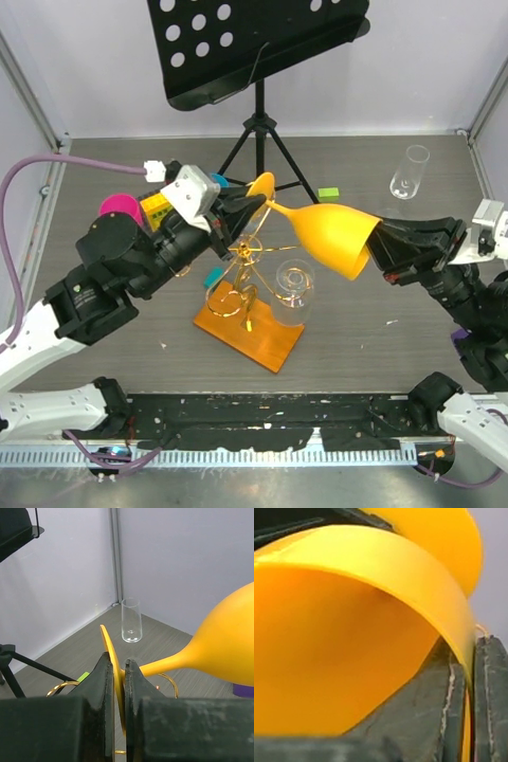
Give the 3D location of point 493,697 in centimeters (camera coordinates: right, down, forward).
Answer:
(2.0, 1.1, 9.8)

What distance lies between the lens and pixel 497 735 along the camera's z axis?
8.2 cm

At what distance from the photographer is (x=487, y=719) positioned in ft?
0.293

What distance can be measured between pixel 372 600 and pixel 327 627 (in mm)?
16

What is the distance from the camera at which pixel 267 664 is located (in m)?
0.165

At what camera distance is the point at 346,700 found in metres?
0.176

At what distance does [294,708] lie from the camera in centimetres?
17.1

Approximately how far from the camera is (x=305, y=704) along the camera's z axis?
17.2 cm

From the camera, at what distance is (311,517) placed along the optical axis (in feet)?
0.835

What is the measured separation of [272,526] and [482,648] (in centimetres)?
16.0

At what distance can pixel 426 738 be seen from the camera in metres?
0.081

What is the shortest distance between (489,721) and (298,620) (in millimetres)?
90

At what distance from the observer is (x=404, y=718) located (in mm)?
91

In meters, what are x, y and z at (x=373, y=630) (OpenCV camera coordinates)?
(-0.002, -0.002, 0.175)

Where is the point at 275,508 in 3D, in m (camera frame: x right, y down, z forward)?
(-0.046, -0.057, 0.257)
